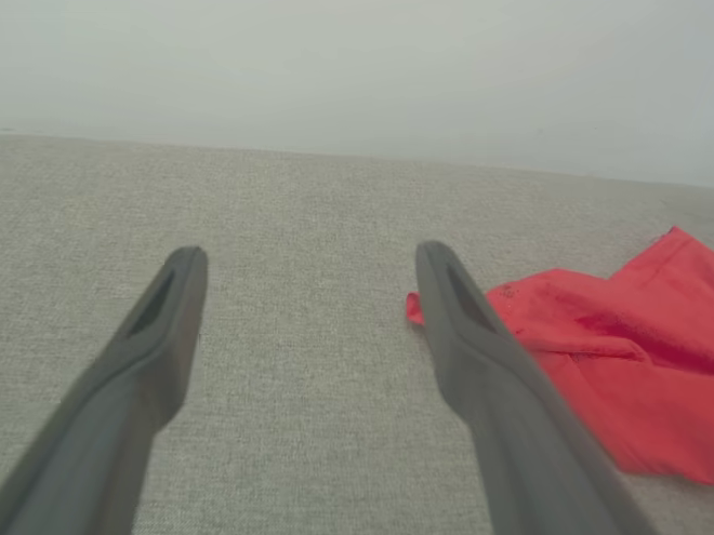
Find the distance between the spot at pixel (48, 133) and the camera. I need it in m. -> I'd say 0.610 m.
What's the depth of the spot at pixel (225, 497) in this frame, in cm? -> I'd say 20.3 cm.
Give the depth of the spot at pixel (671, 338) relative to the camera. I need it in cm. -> The spot at pixel (671, 338) sits about 27.1 cm away.
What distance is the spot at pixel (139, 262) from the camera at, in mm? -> It's about 295 mm away.
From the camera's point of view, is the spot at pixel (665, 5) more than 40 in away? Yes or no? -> no
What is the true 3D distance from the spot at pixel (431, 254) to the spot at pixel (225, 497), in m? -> 0.149 m or so.
